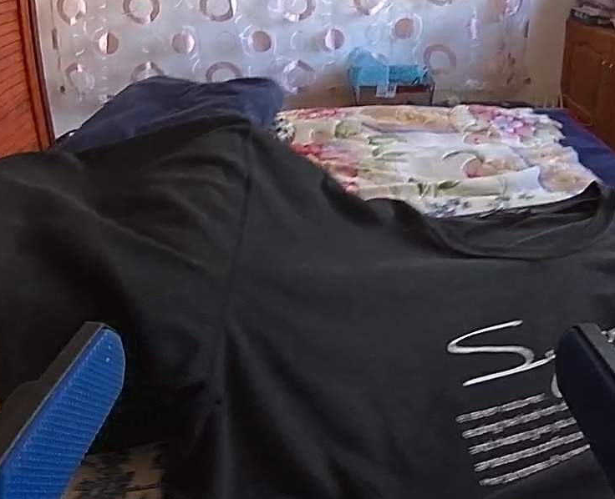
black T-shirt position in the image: x=349, y=376
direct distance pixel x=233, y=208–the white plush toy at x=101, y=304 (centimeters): Not in view.
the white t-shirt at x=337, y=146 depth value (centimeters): Not in the image.
